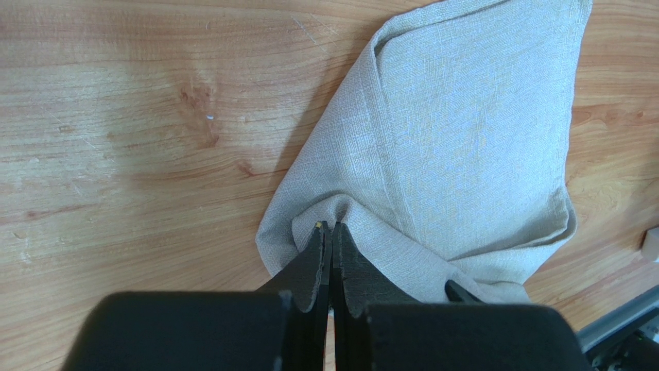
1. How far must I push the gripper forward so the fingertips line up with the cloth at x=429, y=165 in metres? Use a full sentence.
In the gripper's forward direction, the gap from the tips to the cloth measures 0.053 metres.
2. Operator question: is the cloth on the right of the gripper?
yes
